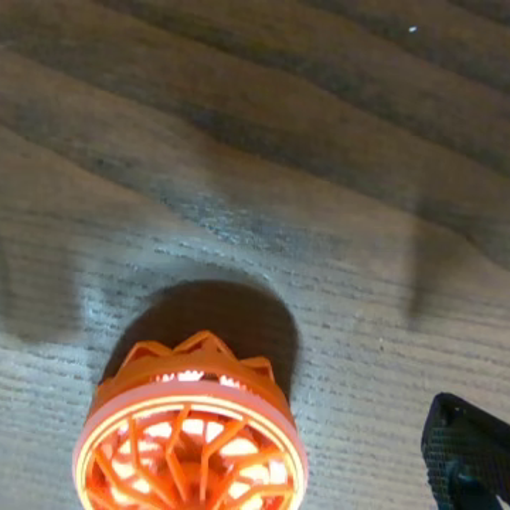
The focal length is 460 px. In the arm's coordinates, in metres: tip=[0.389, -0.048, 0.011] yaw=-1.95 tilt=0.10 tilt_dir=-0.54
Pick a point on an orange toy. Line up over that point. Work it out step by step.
Orange toy: pixel (193, 434)
Where the gripper would land: (193, 418)
Offset right in the picture ≈ 0.001 m
Offset up in the picture ≈ -0.002 m
Picture right, in the arm's axes = (cos(yaw), sin(yaw)) = (cos(-1.95), sin(-1.95)) = (-0.370, -0.929)
Picture up, in the arm's axes = (-sin(yaw), cos(yaw)) = (0.929, -0.370)
Move = offset right * picture right + offset up * picture up = 0.001 * (-0.370, -0.929) + (-0.002) * (0.929, -0.370) = (-0.002, 0.000) m
New position = tip + move = (0.389, -0.048) + (-0.002, 0.000) = (0.387, -0.048) m
Distance to move = sqrt((-0.002)^2 + 0.000^2) = 0.002 m
Lined up already (within 0.02 m)? 0.002 < 0.02, so yes
